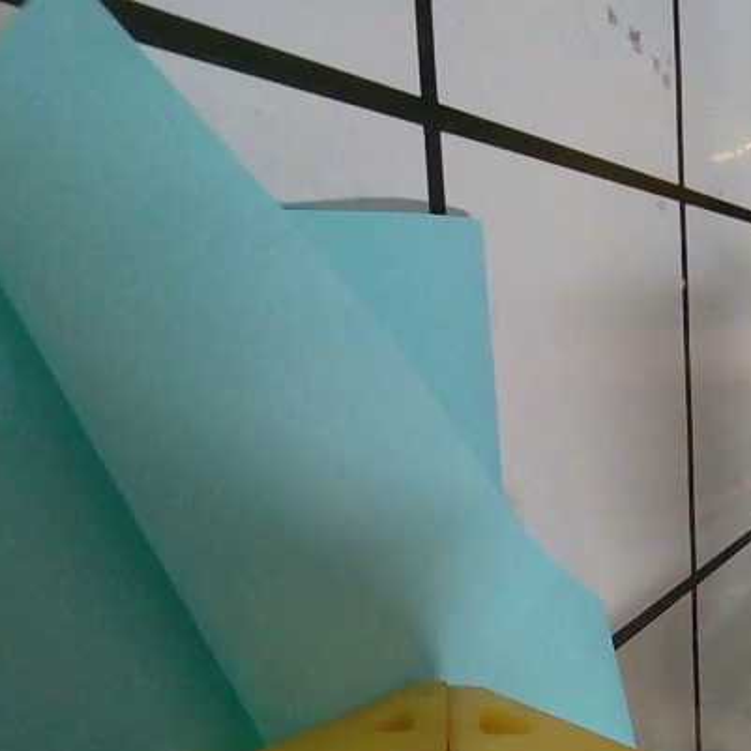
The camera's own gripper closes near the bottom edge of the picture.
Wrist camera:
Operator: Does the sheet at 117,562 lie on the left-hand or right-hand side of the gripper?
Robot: left
